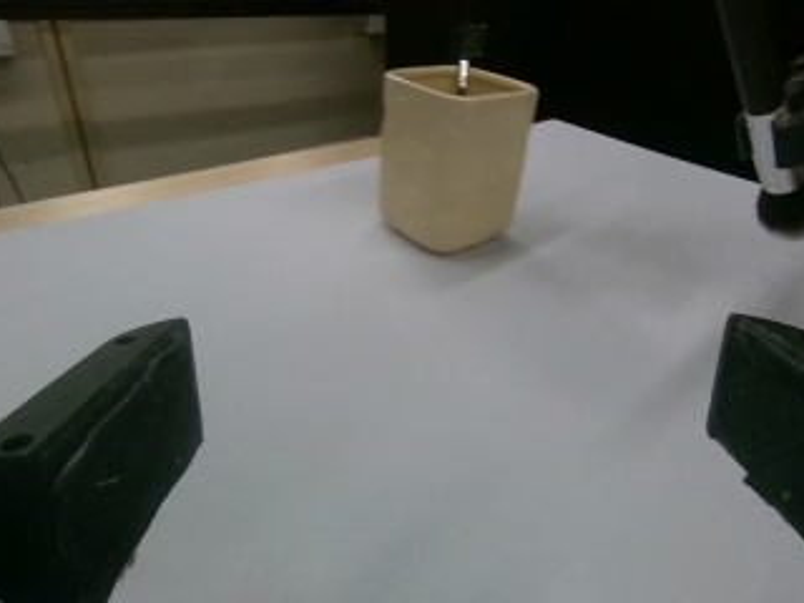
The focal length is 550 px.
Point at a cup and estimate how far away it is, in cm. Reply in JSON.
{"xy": [453, 134], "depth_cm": 32.9}
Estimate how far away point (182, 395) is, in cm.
8.6
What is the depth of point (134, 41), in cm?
132.7
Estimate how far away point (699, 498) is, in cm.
22.6
